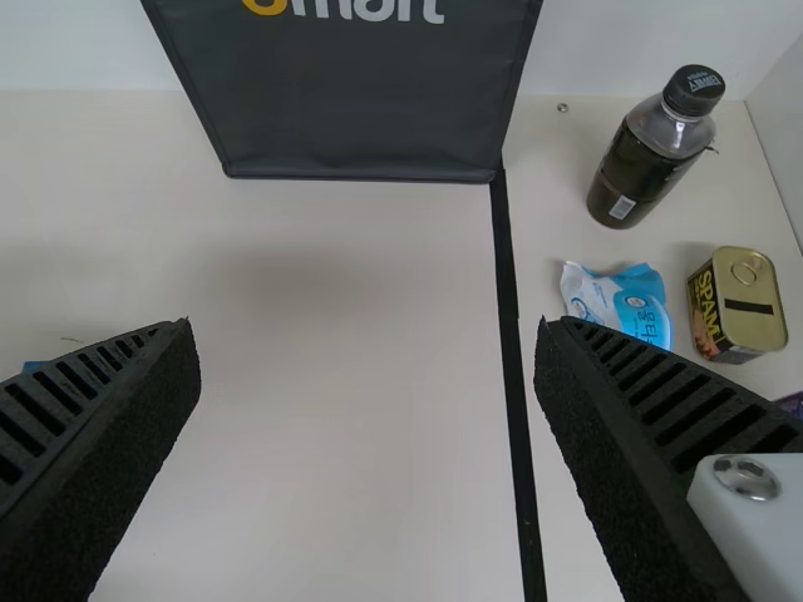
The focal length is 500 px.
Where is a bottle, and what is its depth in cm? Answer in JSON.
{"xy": [640, 164], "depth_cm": 44.3}
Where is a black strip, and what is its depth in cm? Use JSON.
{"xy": [513, 339], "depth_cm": 47.0}
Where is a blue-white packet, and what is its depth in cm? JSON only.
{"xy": [622, 302], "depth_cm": 42.9}
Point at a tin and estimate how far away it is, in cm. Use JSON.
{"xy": [742, 305], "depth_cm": 44.3}
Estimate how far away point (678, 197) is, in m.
0.552
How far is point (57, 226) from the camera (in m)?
0.512
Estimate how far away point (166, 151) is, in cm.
55.9
